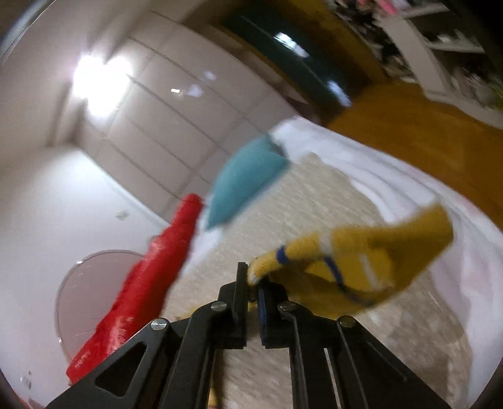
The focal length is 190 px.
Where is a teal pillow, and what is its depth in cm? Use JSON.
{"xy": [257, 164], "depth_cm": 65.8}
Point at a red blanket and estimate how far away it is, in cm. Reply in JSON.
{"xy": [138, 303], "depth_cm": 69.1}
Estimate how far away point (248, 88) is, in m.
1.680
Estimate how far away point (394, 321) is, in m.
0.147
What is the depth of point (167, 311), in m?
0.695
